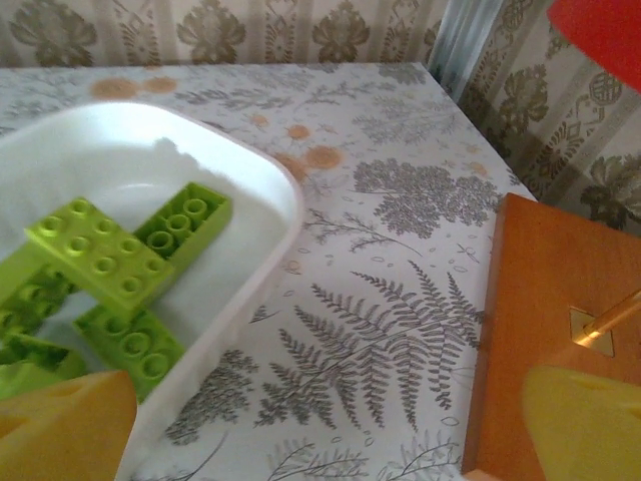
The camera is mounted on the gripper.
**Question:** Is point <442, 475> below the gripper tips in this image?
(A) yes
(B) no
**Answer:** (A)

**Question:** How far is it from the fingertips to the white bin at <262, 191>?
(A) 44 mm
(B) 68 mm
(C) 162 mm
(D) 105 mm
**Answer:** (C)

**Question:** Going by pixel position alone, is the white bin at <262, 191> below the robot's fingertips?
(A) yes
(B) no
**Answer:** (B)

